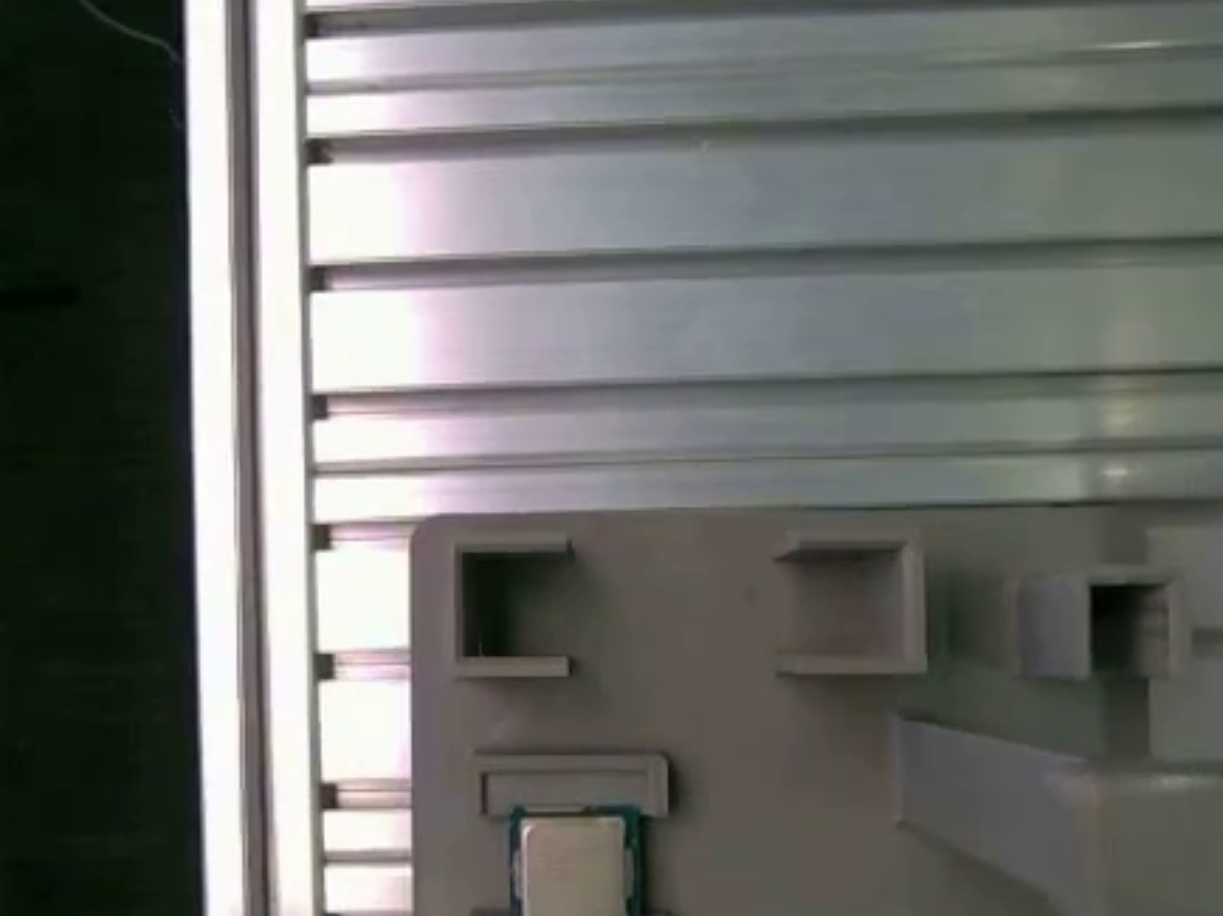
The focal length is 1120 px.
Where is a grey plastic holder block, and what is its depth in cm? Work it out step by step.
Location: (514, 779)
Opposite edges: (477, 786), (669, 786)
Apparent span = 669 - 477 = 192 px
Physical span: about 5.5 cm
Distance = focal length * physical span / apparent span = 1120 * 5.5 / 192 = 32.1 cm
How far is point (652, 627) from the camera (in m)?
0.332
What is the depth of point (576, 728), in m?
0.333
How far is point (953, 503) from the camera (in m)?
0.336
